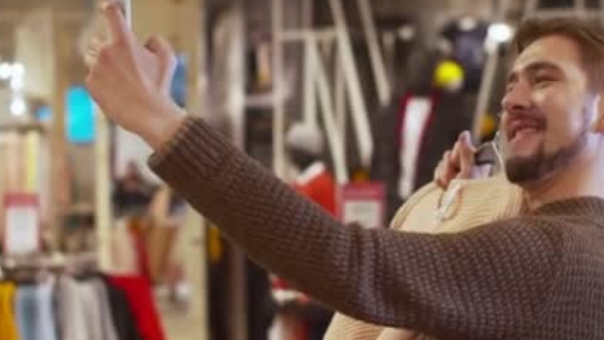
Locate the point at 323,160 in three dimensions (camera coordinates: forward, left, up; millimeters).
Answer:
(7723, -125, 58)

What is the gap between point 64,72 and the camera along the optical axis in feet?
34.3

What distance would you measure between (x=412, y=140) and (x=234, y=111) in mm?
1600

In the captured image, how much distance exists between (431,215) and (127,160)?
7641mm

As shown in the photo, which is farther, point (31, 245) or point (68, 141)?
point (68, 141)

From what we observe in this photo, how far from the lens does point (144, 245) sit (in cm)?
953

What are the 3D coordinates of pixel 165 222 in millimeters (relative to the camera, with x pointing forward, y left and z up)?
(9466, 967, -375)

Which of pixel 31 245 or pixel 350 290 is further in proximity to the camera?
pixel 31 245

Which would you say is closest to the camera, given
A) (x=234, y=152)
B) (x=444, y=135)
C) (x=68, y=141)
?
(x=234, y=152)

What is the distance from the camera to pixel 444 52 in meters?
7.31

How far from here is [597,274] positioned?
4.89ft

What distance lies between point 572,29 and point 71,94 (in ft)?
29.9

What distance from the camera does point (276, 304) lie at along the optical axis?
626 centimetres

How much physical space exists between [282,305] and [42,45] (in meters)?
5.30

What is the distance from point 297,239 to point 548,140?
1.40 ft

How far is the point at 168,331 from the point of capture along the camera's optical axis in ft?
30.7

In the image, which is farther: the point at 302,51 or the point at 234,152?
the point at 302,51

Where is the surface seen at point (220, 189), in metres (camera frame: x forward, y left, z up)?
(1.28, 0.08, -0.02)

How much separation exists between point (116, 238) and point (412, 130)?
3.30 meters

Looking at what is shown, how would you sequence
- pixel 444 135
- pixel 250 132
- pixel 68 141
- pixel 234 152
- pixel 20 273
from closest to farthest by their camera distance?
pixel 234 152 < pixel 20 273 < pixel 444 135 < pixel 250 132 < pixel 68 141

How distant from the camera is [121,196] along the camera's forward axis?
9500 millimetres

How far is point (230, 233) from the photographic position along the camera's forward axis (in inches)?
52.2

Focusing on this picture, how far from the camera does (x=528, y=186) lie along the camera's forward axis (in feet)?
5.31
